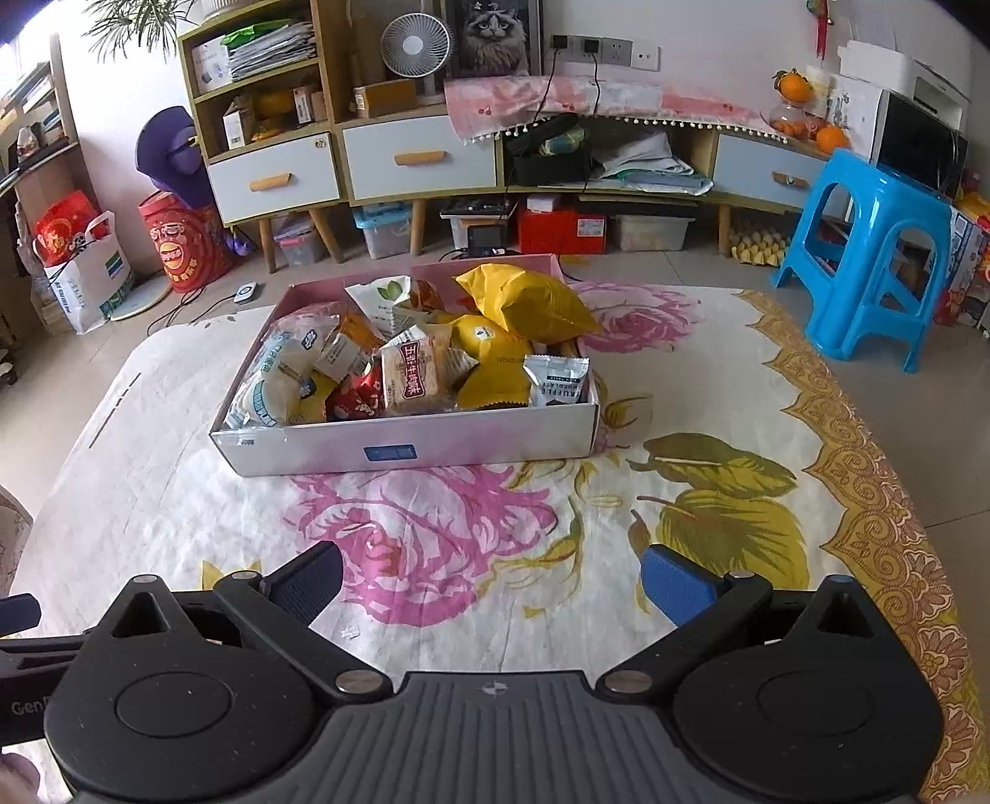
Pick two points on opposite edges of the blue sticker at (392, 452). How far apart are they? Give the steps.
True size ≈ 3.3 cm
Edge pixels: (365, 454), (416, 451)
Size in pixels = √((416 - 365)² + (454 - 451)²) = 51 px
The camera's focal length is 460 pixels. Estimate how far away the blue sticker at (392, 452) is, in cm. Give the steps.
Depth = focal length · true size / size in pixels = 460 · 3.3 / 51 = 29.8 cm
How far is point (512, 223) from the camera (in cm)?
112.1
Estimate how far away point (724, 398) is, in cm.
32.6
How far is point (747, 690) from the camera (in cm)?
4.9
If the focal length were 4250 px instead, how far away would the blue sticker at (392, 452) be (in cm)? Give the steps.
Depth = focal length · true size / size in pixels = 4250 · 3.3 / 51 = 275.0 cm
